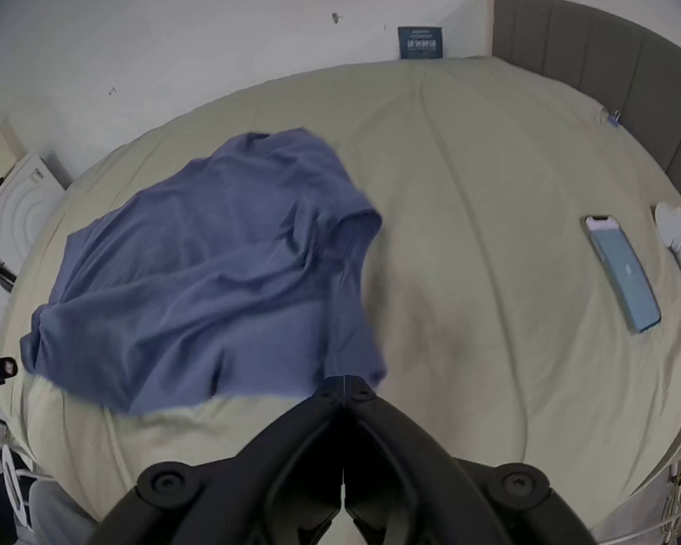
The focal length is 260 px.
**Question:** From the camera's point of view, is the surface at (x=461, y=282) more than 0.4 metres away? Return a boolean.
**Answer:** false

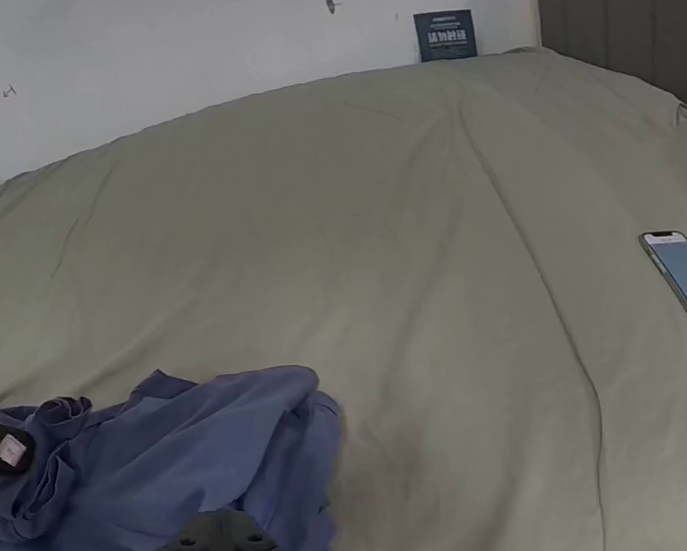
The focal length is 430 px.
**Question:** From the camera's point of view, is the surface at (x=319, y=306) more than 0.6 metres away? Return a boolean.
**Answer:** false

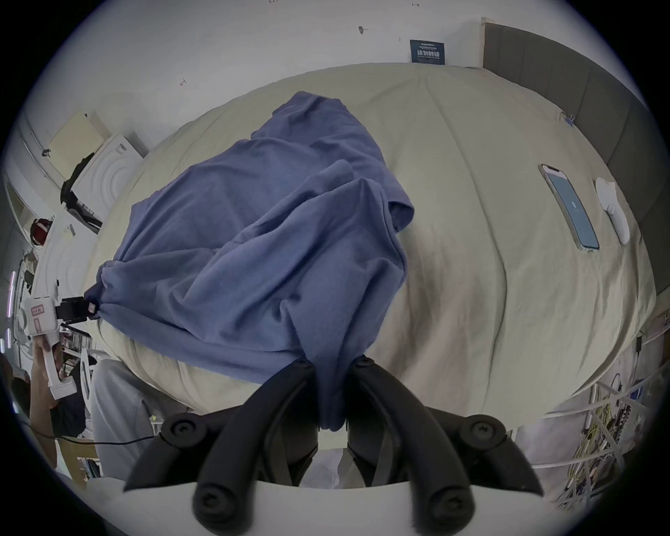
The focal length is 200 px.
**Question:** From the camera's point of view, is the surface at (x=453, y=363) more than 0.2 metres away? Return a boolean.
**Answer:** false

